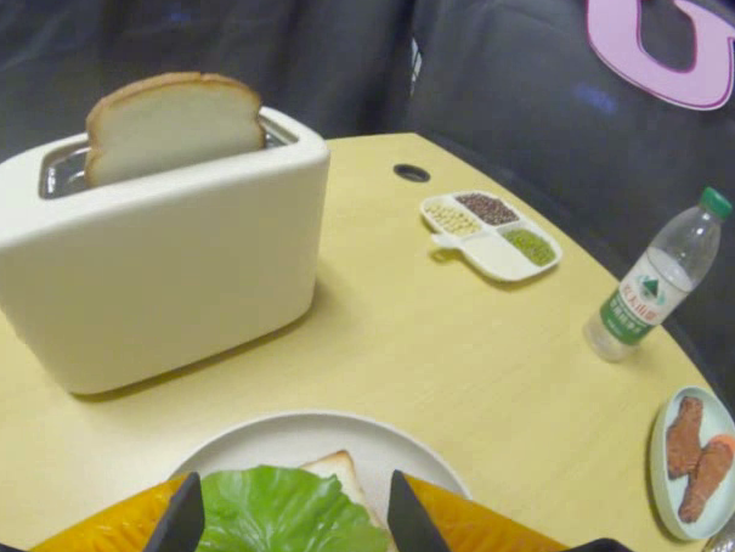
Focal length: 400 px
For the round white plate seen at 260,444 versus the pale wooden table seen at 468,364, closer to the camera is the round white plate.
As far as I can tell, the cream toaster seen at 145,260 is 185 mm from the camera.
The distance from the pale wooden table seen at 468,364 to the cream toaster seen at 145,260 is 274 mm.
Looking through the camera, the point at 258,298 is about 269 mm away.
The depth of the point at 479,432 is 288 mm.
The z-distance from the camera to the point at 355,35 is 647 mm.
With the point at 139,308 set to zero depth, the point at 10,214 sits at -68 mm.
